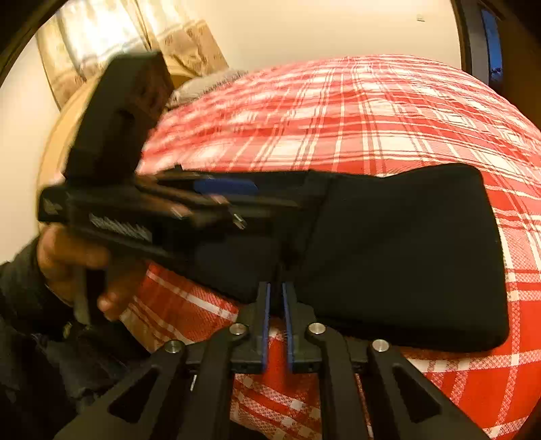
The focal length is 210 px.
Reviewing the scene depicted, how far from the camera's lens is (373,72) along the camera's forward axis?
514mm

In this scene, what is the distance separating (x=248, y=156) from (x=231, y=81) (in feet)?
3.917

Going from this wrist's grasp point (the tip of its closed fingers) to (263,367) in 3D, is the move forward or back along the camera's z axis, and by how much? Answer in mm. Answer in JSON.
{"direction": "back", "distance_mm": 67}

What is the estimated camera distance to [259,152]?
321 mm

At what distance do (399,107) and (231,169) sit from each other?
0.343 m

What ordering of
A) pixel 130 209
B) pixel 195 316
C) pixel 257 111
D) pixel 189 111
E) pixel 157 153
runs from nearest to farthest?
pixel 130 209, pixel 195 316, pixel 257 111, pixel 157 153, pixel 189 111

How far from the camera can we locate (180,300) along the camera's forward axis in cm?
19.0

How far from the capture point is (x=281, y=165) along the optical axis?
27.8 centimetres

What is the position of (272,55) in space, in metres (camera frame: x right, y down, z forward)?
(0.009, -1.673, 1.435)

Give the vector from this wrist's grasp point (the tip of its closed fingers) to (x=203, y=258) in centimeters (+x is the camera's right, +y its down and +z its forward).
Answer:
(-7.0, -1.1, 7.0)

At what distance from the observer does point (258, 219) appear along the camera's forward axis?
3.68 inches

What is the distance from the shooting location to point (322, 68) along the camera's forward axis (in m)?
0.703

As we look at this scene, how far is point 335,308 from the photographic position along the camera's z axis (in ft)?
0.361

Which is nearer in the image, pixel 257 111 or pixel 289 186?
pixel 289 186

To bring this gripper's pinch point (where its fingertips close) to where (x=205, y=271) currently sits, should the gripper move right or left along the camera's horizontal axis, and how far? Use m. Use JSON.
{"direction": "left", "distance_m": 0.064}

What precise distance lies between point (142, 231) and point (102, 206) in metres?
0.023

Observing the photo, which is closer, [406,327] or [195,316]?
[406,327]

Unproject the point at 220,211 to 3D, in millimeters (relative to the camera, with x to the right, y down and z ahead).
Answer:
(-21, -9, 84)

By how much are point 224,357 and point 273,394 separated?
0.073m

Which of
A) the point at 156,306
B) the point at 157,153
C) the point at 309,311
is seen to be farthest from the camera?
the point at 157,153

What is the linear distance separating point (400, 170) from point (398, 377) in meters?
0.196

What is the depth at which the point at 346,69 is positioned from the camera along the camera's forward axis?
0.611 metres

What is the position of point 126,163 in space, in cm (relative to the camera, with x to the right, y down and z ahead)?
(-8.9, -4.2, 10.0)

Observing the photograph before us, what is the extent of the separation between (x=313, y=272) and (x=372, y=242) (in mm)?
41

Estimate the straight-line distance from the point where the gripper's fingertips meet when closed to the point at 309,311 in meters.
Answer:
0.045

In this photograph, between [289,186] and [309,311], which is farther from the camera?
[289,186]

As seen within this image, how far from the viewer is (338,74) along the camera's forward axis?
0.561 m
